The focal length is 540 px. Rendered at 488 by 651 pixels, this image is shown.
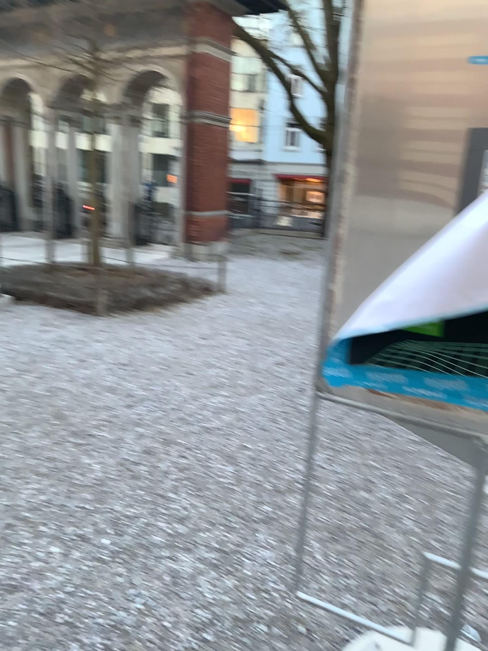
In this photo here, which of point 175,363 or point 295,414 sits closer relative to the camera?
point 295,414

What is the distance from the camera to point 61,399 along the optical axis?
387 cm

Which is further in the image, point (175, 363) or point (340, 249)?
point (175, 363)

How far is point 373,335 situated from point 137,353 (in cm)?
378

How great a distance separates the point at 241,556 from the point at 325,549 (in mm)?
377

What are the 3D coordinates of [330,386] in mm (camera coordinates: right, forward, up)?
(250, 1551, -195)

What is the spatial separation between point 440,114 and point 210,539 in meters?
1.93

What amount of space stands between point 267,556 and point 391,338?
4.31 ft

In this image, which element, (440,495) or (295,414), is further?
(295,414)

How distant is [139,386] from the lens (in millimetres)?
4176

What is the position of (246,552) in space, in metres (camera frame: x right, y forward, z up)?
(0.02, 2.32, -1.00)

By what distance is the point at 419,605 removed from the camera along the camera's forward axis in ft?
6.64

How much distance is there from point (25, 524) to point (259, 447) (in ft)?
4.52

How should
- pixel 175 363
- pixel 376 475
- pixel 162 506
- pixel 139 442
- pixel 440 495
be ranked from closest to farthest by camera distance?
pixel 162 506, pixel 440 495, pixel 376 475, pixel 139 442, pixel 175 363

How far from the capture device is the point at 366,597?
2.07m

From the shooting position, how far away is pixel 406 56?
4.21ft

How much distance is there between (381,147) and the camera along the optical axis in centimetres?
136

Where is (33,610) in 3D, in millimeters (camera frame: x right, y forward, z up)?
(-758, 1956, -1053)

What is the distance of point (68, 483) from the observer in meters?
2.79

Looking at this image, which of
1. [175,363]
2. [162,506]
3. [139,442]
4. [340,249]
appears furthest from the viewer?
[175,363]

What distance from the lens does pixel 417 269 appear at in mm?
1247

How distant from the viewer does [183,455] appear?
3145 millimetres

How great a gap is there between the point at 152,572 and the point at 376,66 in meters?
1.96
